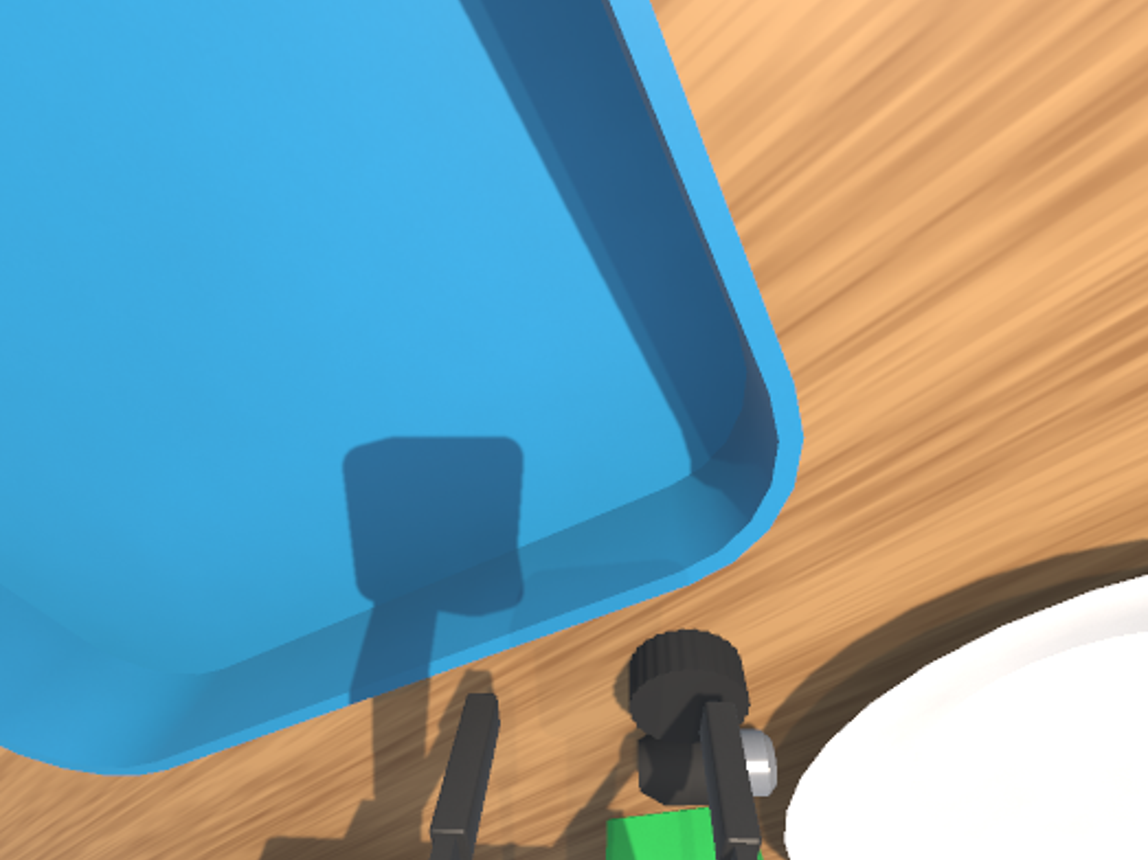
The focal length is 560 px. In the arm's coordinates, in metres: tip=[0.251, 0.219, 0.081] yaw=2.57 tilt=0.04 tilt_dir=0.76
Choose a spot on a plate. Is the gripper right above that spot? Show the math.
Plate: pixel (1039, 779)
Where the gripper would land: (603, 653)
Offset right in the picture ≈ 0.138 m
Offset up in the picture ≈ -0.046 m
Picture right, in the arm's axes = (cos(yaw), sin(yaw)) = (cos(2.57), sin(2.57)) = (-0.841, 0.541)
Picture up, in the arm's axes = (-sin(yaw), cos(yaw)) = (-0.541, -0.841)
Move = offset right × picture right + offset up × picture up = 0.138 × (-0.841, 0.541) + (-0.046) × (-0.541, -0.841) = (-0.091, 0.113) m
Goal = tip + move = (0.251, 0.219) + (-0.091, 0.113) = (0.160, 0.332) m
Distance to move = √((-0.091)² + 0.113²) = 0.145 m
Lined up (within 0.02 m)? 0.145 ≥ 0.02, so no
